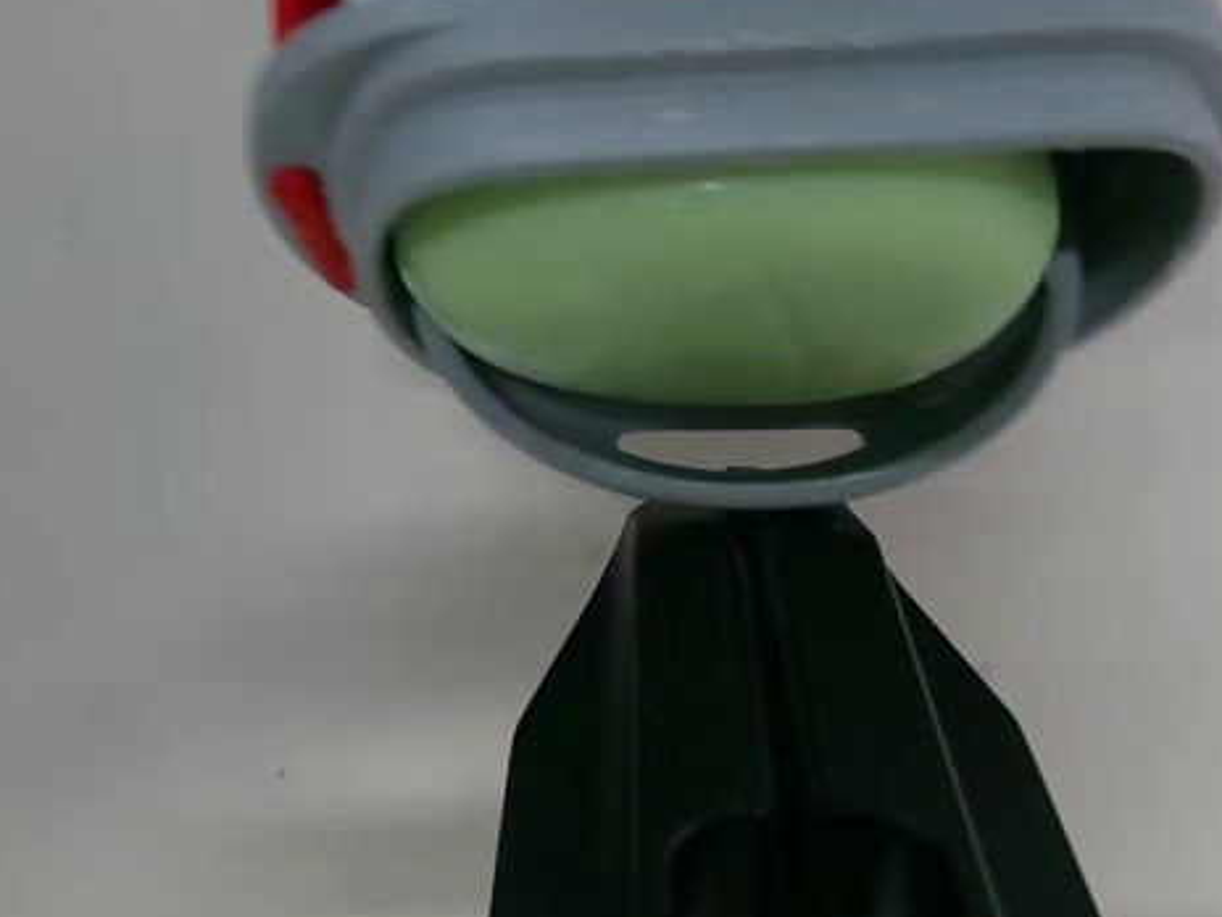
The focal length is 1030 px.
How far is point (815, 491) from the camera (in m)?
0.077
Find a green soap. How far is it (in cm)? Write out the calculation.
Location: (836, 277)
Endpoints: (424, 309), (1044, 267)
Size in the image = sqrt((1044 - 424)^2 + (309 - 267)^2) = 621 px
Actual size: about 4.3 cm
Depth = focal length * actual size / size in the image = 1030 * 4.3 / 621 = 7.1 cm
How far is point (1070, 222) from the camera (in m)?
0.075
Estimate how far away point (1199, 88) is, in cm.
6.5
